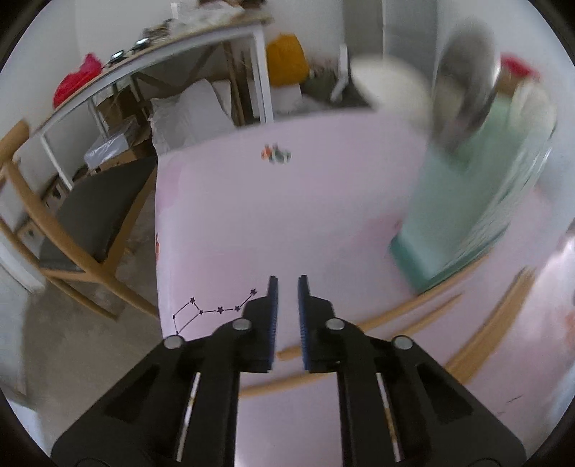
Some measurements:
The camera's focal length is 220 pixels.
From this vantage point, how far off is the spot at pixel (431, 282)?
~141mm

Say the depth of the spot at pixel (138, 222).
~927mm

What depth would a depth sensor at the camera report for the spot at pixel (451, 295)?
~146mm

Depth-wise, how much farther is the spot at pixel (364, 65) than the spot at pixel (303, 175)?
~1118mm

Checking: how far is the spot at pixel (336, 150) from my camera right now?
~293mm

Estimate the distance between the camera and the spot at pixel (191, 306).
~161mm

